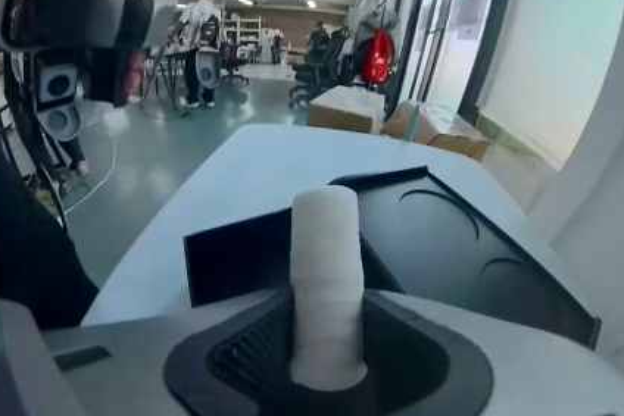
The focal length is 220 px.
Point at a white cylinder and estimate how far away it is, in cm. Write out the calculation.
Position in the image: (327, 277)
Opposite edges: (293, 288), (362, 288)
Size in the image = 362 − 293 = 69 px
True size ≈ 3.2 cm
Depth = focal length × true size ÷ size in the image = 220 × 3.2 ÷ 69 = 10.2 cm
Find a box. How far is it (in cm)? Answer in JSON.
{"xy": [439, 128], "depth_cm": 88.1}
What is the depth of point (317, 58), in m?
3.09
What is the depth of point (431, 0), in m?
1.74
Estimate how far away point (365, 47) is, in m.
2.46
